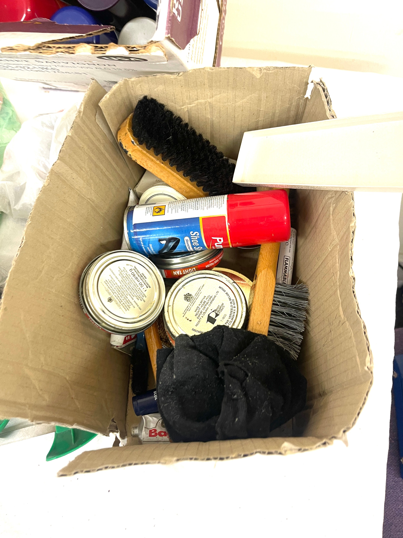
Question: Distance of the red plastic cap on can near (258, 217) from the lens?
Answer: Roughly 34.4 cm from the viewpoint.

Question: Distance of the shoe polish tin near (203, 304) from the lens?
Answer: Roughly 36.0 cm from the viewpoint.

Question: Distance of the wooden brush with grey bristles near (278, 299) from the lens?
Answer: Roughly 35.5 cm from the viewpoint.

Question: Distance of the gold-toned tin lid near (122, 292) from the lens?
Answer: Roughly 35.1 cm from the viewpoint.

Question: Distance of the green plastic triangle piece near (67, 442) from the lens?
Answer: Roughly 35.1 cm from the viewpoint.

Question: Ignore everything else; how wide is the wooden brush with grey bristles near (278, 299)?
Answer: Approximately 4.7 cm.

